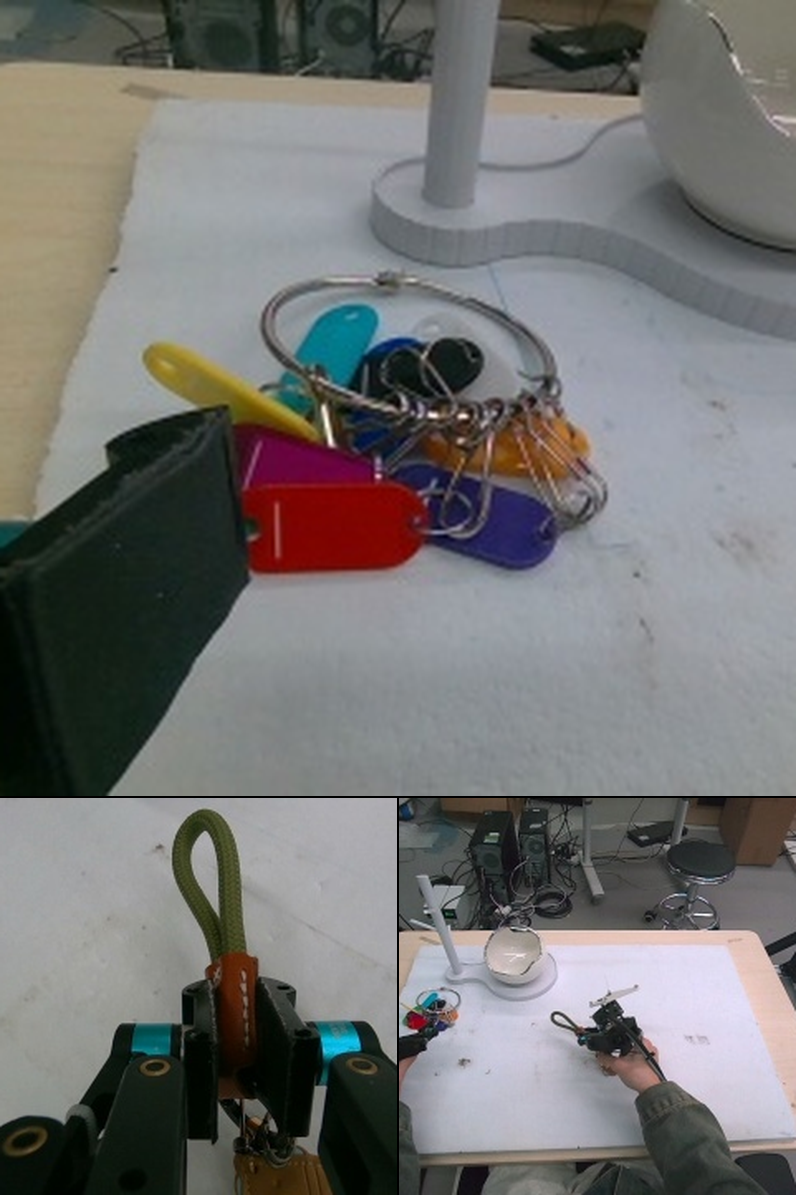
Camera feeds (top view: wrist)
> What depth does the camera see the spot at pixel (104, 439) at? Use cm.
I'd estimate 21 cm.
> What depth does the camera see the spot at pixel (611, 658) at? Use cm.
I'd estimate 16 cm.
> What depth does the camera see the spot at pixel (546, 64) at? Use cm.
I'd estimate 201 cm.
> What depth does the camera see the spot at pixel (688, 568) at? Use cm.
I'd estimate 18 cm.
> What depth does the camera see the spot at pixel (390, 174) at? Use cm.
I'd estimate 29 cm.
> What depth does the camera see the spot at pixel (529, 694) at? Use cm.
I'd estimate 16 cm.
